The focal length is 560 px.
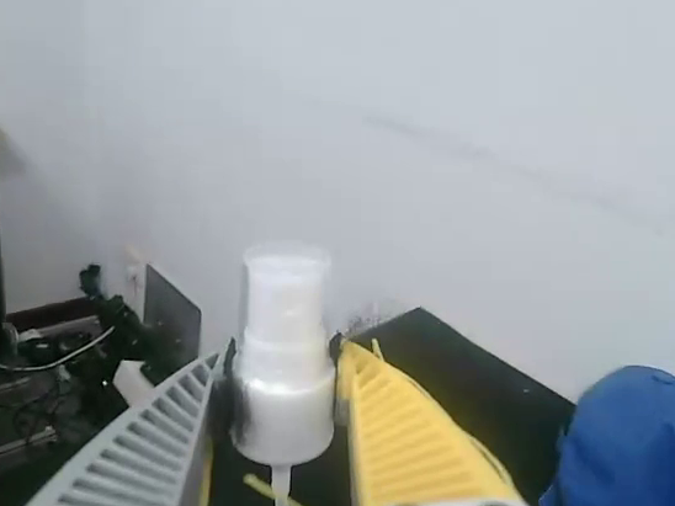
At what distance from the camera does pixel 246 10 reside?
95.1 centimetres

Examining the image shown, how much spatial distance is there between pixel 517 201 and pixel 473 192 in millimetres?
58

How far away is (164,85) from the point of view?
1.181 meters

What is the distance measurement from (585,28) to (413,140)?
0.239 metres

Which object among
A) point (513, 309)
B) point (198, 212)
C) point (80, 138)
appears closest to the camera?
point (513, 309)

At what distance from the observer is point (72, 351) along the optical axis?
1.550 meters

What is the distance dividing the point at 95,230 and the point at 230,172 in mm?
728

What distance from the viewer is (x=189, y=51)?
109.4 centimetres

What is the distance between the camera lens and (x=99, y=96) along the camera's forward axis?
1.410 m

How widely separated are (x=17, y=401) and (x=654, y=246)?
1.537 meters

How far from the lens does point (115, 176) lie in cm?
143.0

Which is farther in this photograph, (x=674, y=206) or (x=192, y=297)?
(x=192, y=297)

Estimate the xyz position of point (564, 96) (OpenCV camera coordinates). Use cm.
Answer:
(23.9, -16.5, 61.0)

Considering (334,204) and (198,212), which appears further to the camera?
(198,212)

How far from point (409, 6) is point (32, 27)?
3.502 ft

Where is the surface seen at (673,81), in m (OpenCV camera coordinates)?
(0.311, -0.159, 0.539)

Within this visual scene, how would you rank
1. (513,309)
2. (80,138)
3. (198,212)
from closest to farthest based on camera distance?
(513,309) < (198,212) < (80,138)

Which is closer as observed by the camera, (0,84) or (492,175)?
(492,175)

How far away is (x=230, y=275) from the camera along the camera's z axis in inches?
43.93

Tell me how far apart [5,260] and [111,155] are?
44.5 cm

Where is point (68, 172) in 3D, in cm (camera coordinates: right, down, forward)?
(-73.0, -21.7, 149.0)

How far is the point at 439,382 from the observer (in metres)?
0.691

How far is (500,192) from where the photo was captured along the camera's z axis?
0.679m
